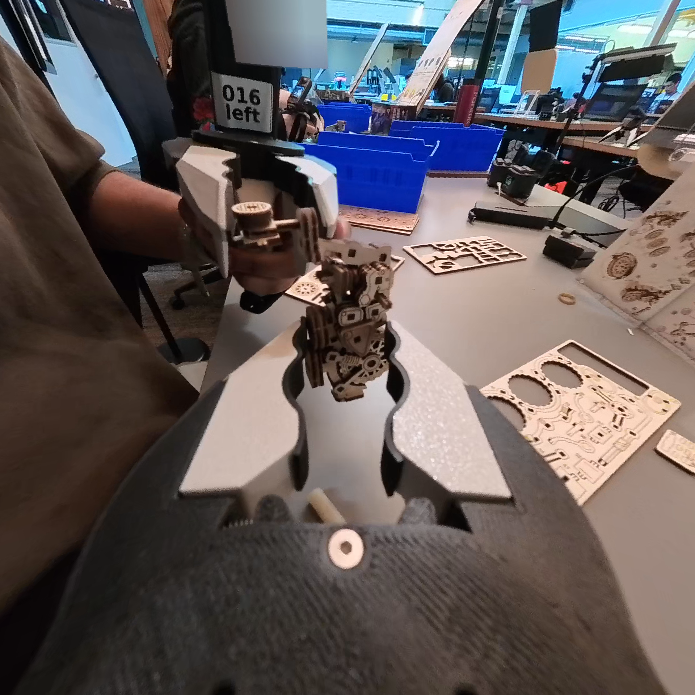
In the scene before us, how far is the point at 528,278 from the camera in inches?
15.46

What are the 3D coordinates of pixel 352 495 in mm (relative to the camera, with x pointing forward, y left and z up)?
(174, -3, -88)

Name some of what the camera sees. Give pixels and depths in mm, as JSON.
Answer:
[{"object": "short axle", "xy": [252, 218], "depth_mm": 99}, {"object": "wooden model", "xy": [348, 338], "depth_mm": 131}, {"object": "grey table", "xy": [489, 323], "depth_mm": 312}]

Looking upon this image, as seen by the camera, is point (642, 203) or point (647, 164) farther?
point (642, 203)

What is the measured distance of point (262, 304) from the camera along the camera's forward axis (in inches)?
9.79

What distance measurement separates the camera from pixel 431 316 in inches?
12.49

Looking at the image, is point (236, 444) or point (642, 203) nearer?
point (236, 444)

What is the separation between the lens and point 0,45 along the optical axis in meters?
0.207

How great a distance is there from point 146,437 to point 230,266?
0.417 feet

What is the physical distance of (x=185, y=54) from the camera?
878 millimetres

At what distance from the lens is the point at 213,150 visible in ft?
0.543

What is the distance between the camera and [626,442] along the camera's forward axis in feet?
0.675

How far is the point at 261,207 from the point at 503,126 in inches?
132.39

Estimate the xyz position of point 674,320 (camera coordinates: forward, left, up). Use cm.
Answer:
(29.0, -32.5, 2.7)

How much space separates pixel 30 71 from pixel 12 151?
12.1 cm

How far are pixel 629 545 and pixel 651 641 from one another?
4.2 cm

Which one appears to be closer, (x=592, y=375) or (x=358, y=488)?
(x=358, y=488)

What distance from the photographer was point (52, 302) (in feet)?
0.634
